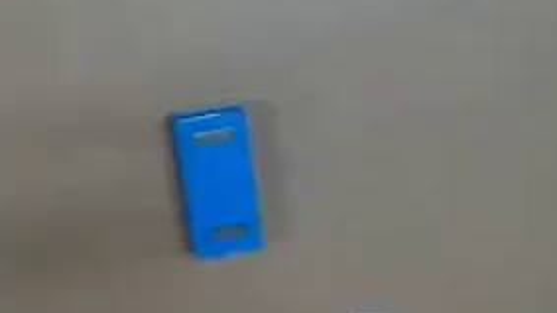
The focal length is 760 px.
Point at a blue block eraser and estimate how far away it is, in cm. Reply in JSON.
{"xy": [209, 136], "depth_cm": 55.5}
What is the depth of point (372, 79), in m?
0.58
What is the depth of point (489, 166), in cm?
58.7
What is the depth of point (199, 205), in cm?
55.6
